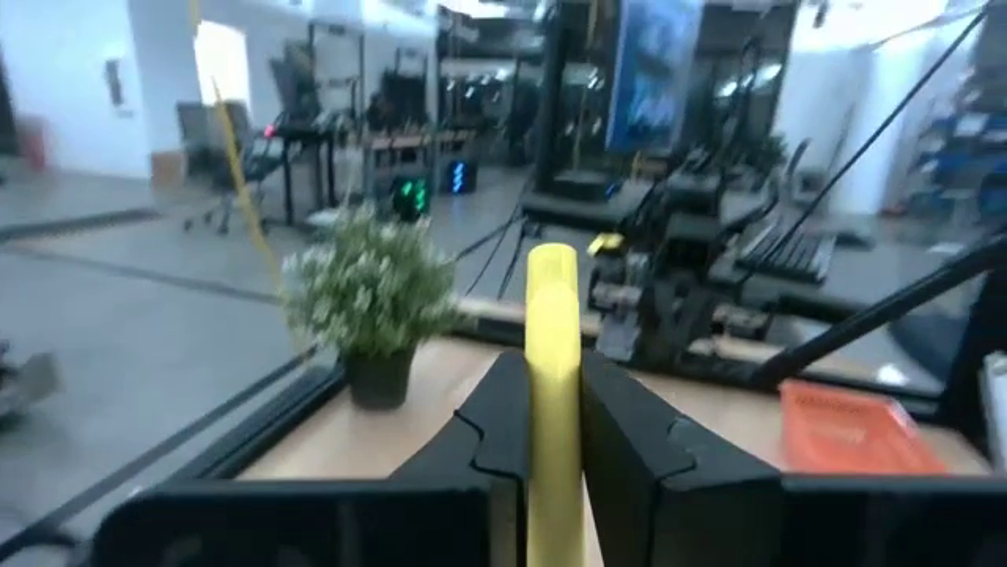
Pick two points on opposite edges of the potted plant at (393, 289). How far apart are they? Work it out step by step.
Actual size: about 14.4 cm
Edges: (324, 343), (439, 254)
Size in pixels = sqrt((439 - 324)^2 + (343 - 254)^2) = 145 px
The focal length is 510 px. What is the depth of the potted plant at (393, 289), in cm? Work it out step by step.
Distance = focal length * actual size / size in pixels = 510 * 14.4 / 145 = 50.6 cm
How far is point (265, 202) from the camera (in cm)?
422.0
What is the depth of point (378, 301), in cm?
48.4
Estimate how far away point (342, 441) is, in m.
0.520
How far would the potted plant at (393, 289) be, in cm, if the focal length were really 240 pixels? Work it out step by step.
Distance = focal length * actual size / size in pixels = 240 * 14.4 / 145 = 23.8 cm
